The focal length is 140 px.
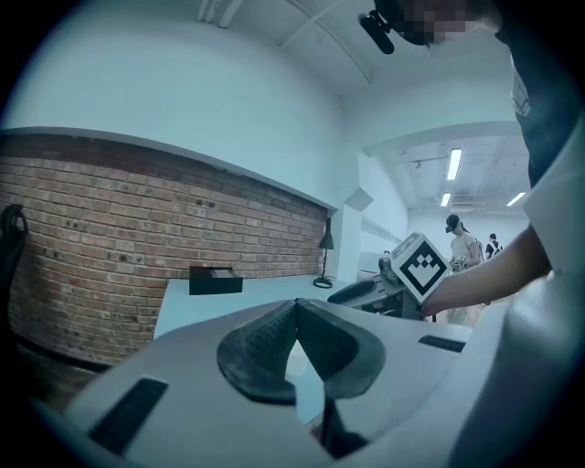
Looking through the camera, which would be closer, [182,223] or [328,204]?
[182,223]

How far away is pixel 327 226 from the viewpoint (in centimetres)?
106.5

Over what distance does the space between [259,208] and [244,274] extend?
0.462 meters

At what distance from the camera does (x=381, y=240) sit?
2667 mm

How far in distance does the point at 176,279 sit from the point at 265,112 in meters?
1.195

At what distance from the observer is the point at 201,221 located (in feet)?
2.320

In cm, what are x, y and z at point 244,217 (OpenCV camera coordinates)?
(-31.7, -9.7, 87.5)

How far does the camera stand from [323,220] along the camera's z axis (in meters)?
1.394

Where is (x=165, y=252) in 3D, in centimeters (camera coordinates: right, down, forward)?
(-67.8, 11.2, 58.2)

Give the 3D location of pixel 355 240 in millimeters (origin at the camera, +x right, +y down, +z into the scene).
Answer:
(681, 99, 1439)

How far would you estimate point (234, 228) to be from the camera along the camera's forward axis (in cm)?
83.5

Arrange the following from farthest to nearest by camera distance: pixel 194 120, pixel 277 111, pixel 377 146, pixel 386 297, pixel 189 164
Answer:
pixel 377 146 → pixel 277 111 → pixel 189 164 → pixel 194 120 → pixel 386 297

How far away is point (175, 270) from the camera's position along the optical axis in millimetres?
610

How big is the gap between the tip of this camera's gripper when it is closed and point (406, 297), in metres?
0.149

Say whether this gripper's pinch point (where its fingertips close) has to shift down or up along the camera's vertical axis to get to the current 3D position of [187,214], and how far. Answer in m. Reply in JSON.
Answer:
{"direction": "up", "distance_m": 0.150}

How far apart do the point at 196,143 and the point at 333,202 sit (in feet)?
3.727

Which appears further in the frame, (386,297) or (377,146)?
(377,146)

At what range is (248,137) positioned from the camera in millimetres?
723

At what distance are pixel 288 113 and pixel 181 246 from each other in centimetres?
120.4

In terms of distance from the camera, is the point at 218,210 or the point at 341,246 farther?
the point at 341,246

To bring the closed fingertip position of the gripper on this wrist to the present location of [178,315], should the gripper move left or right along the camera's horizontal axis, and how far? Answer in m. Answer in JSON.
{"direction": "left", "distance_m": 0.389}

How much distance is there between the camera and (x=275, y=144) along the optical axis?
849mm

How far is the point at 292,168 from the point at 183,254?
0.895 meters

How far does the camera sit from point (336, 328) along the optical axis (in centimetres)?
6.4

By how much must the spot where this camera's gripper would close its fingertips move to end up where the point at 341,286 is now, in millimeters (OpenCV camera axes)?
(361, 365, 871)

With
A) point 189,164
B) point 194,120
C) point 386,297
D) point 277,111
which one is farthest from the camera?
point 277,111

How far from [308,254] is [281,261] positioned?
1.005 feet
